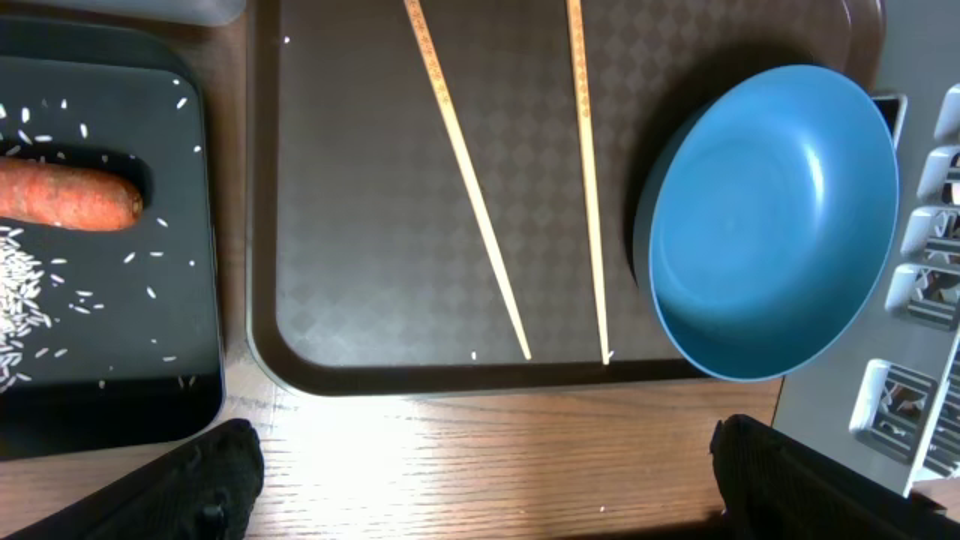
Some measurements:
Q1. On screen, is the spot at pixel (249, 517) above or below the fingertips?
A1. below

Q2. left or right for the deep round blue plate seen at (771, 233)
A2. right

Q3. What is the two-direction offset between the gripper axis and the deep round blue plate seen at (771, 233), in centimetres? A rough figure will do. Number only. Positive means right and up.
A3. (22, -6)

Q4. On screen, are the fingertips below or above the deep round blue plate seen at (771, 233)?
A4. below

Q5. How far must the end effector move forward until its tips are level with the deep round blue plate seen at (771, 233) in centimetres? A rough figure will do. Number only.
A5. 27

